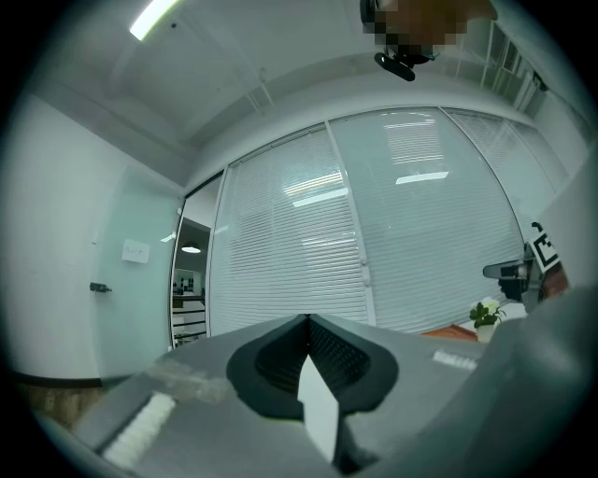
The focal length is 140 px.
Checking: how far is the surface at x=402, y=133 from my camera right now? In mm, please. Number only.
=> 689
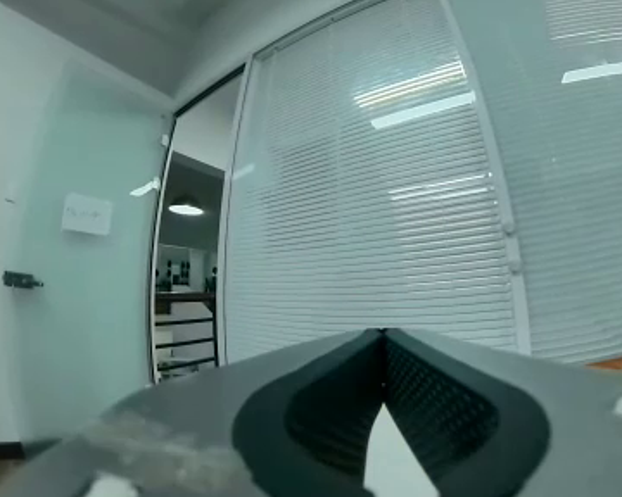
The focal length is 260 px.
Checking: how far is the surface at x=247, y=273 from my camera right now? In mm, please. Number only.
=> 1074
